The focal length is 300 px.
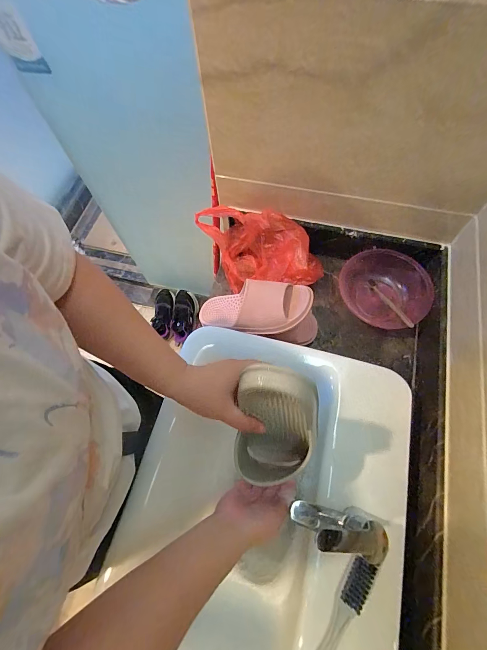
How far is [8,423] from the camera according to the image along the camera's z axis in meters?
0.186

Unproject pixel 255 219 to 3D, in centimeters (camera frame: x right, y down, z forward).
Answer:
(2.6, -23.3, 66.7)

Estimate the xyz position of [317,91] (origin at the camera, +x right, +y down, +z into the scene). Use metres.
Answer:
(0.115, -0.363, 0.471)

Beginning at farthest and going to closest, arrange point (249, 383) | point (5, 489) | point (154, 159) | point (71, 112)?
point (154, 159) > point (71, 112) > point (249, 383) > point (5, 489)

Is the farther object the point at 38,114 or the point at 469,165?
the point at 38,114

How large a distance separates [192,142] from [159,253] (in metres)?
0.743

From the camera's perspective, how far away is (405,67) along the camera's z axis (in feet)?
1.377

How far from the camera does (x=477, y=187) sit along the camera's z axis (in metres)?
0.548

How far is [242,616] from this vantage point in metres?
0.499

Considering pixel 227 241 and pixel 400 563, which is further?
pixel 227 241

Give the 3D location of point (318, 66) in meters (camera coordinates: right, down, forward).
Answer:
(0.109, -0.374, 0.438)

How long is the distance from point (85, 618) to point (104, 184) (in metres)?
1.092

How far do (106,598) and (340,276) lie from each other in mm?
719

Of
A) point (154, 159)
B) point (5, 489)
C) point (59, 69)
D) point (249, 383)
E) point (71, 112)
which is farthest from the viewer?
point (154, 159)

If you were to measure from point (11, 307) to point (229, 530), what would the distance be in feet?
1.195

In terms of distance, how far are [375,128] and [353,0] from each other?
18.0 centimetres

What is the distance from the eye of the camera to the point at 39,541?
185 mm

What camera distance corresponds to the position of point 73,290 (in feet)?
1.040

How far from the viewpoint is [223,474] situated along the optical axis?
0.570m

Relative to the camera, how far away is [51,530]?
192 mm

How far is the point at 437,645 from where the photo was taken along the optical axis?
0.414 metres

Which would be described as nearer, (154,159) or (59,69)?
(59,69)

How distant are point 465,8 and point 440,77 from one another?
0.073m
